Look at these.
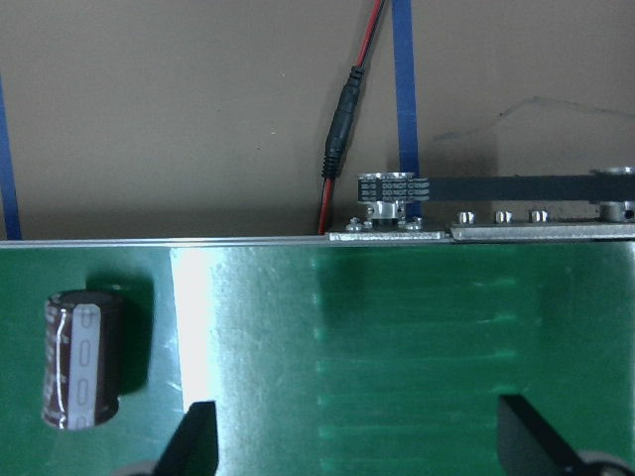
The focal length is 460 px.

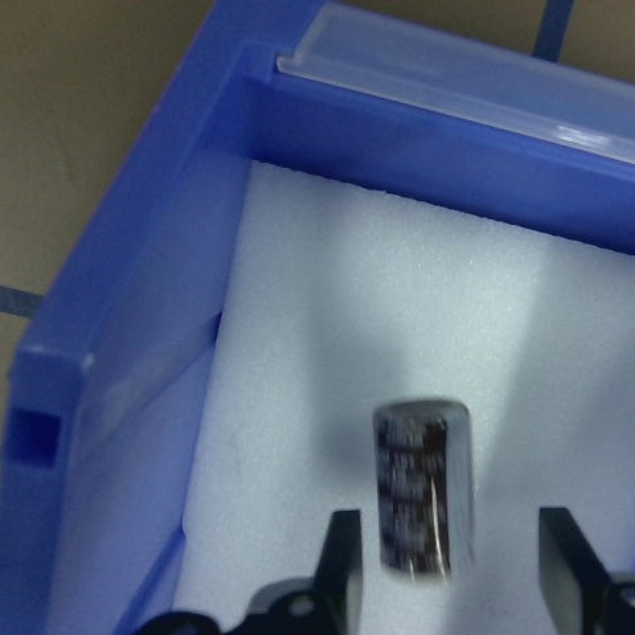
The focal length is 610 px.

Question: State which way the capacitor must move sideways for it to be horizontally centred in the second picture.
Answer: Left.

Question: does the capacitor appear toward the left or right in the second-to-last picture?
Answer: Left.

